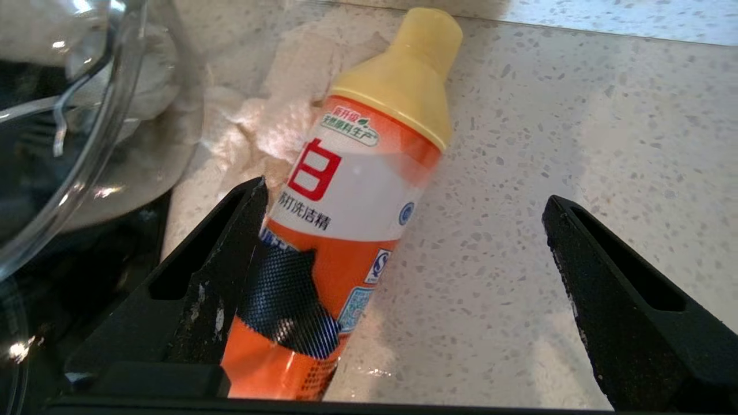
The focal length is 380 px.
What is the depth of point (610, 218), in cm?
18.7
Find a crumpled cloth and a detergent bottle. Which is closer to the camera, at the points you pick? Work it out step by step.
Crumpled cloth: at (248, 127), depth: about 19.2 cm
Detergent bottle: at (351, 202), depth: about 13.8 cm
Comparison: 13.8 < 19.2
Closer: detergent bottle
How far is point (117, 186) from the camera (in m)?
0.168
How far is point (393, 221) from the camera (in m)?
0.147
